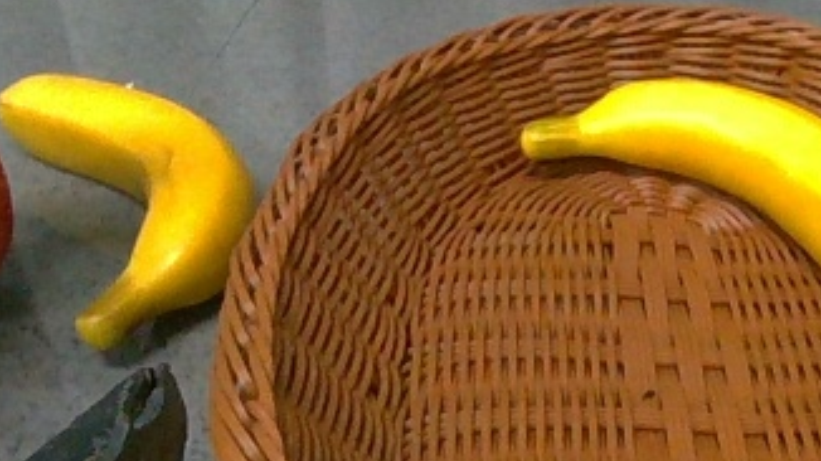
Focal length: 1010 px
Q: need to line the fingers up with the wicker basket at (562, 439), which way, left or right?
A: Right.
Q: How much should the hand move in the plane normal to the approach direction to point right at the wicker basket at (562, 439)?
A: Right by 1.6cm, down by 14.5cm.
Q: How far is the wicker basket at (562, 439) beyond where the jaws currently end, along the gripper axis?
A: 13.5cm.
